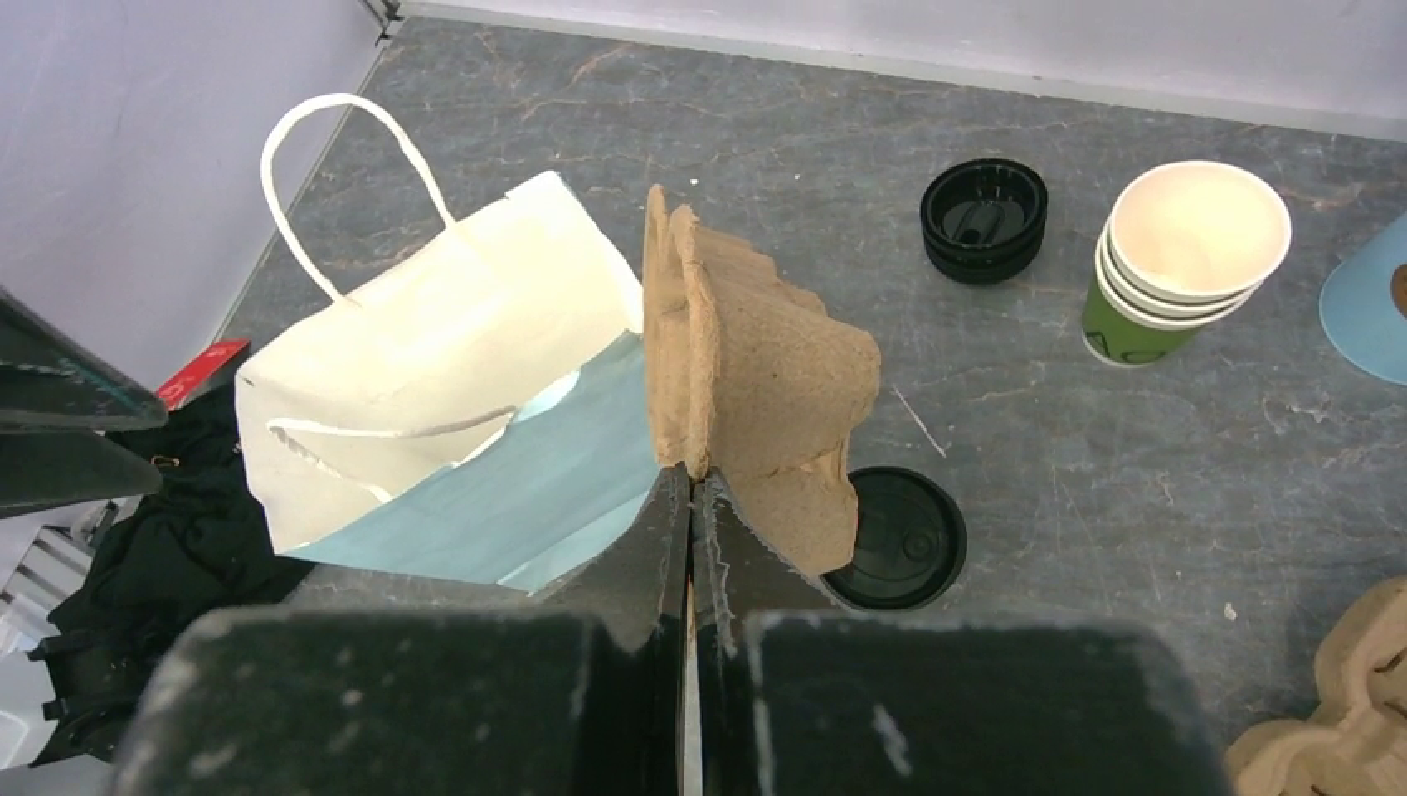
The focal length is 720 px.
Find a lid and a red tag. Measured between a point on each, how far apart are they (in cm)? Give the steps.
Lid: at (984, 203), depth ≈ 55.3 cm
Red tag: at (226, 349), depth ≈ 75.7 cm
Difference across the image ≈ 73.0 cm
Depth difference = 75.7 − 55.3 = 20.4 cm
Distance = √(difference across the image² + depth difference²) = √(73.0² + 20.4²) = 75.8 cm
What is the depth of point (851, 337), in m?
0.16
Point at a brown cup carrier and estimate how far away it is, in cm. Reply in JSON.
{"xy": [759, 368], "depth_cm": 14.4}
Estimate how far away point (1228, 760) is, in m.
0.39
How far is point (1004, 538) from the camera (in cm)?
51.1
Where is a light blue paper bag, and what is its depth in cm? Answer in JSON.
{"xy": [515, 514], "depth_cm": 43.6}
